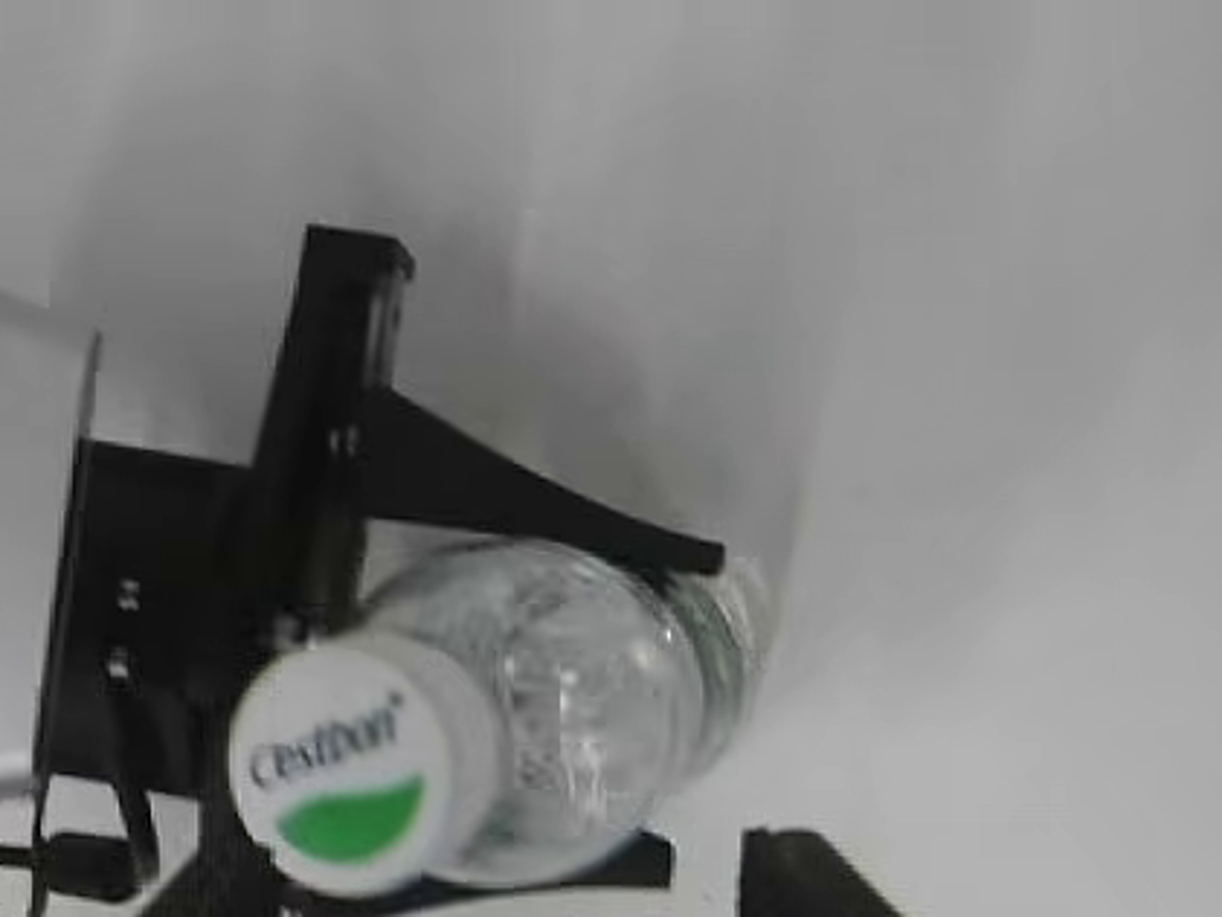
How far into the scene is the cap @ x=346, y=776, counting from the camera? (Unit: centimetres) It's 17.2 centimetres away.
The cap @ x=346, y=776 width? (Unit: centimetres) I'd put it at 3.8 centimetres.
